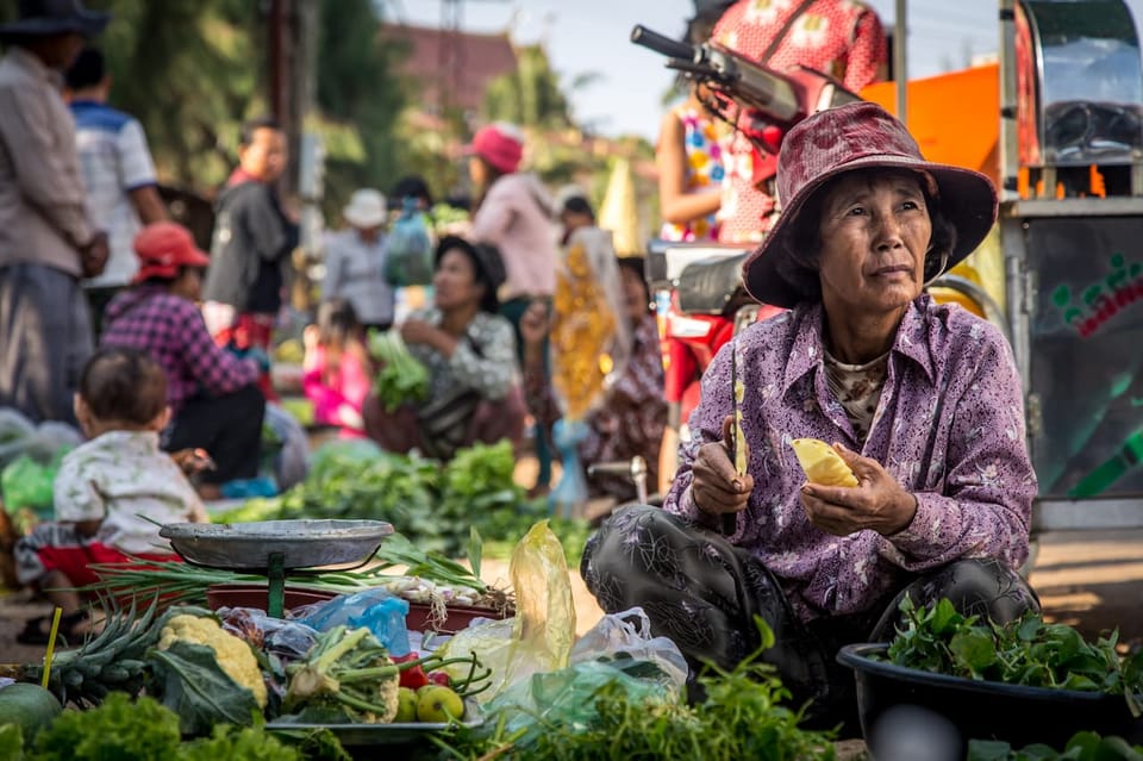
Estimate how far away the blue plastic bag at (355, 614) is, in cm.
294.1
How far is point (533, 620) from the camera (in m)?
2.930
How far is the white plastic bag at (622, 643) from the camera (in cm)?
291.0
